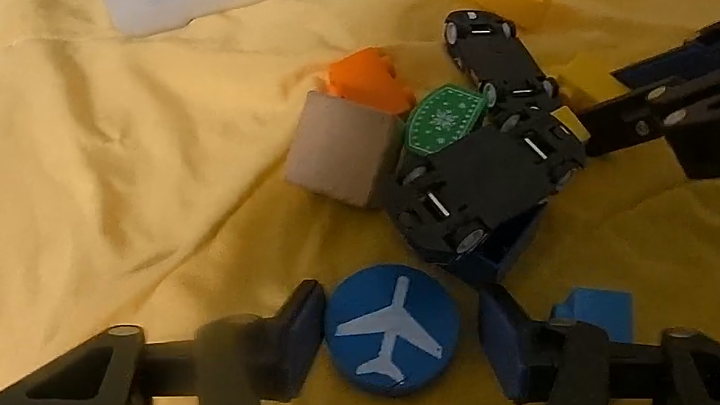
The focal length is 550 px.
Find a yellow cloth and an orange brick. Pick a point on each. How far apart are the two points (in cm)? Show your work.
Yellow cloth: at (35, 129), depth ≈ 18.0 cm
Orange brick: at (369, 85), depth ≈ 19.3 cm
Offset in the image plane ≈ 13.2 cm
Depth offset = 19.3 − 18.0 = 1.3 cm
Straight-line distance = √(offset in the image plane² + depth offset²) = √(13.2² + 1.3²) = 13.3 cm
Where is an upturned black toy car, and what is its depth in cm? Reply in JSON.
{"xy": [487, 188], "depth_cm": 15.0}
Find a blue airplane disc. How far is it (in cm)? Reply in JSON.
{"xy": [391, 328], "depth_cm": 14.3}
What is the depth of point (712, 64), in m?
0.172
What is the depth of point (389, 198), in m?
0.147
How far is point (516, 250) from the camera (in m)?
0.158
